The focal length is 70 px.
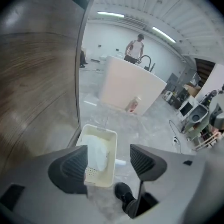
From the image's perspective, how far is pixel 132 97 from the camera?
33.14 inches

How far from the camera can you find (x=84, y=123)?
626mm

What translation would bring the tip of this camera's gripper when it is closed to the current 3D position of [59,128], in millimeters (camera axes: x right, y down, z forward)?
(-173, -2, 66)

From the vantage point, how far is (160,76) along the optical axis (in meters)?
3.53

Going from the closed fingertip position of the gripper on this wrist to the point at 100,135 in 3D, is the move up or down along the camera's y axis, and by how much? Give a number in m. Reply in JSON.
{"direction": "down", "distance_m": 0.139}

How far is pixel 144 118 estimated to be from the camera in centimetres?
99.8

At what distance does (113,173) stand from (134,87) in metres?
0.84

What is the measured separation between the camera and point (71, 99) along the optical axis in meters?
0.20

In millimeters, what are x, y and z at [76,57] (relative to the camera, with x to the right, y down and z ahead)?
(-91, -143, 130)

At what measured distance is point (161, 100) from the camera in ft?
7.03

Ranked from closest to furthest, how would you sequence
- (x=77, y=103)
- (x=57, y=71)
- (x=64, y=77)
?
(x=57, y=71) < (x=64, y=77) < (x=77, y=103)

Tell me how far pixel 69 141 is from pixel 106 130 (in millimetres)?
271

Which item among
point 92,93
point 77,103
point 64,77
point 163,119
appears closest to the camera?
point 64,77

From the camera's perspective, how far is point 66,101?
17.6cm

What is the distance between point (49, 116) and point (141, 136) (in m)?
0.85

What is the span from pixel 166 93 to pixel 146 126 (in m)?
2.44

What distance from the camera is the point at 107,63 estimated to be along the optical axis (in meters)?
0.65

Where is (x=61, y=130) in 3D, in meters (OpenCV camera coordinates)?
(-0.176, 0.063, 0.188)

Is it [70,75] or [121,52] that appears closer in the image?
[70,75]

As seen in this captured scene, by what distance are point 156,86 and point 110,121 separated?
27.49 inches

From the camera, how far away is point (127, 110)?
976 millimetres

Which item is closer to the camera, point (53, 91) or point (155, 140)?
point (53, 91)

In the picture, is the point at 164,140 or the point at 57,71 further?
the point at 164,140

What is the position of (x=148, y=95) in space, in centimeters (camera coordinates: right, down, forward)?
(47.9, -20.9, 79.9)

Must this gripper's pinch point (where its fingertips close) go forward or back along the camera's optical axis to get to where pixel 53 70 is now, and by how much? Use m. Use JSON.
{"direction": "back", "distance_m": 0.020}

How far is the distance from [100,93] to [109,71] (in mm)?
323

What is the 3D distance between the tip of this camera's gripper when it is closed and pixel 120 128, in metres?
0.64
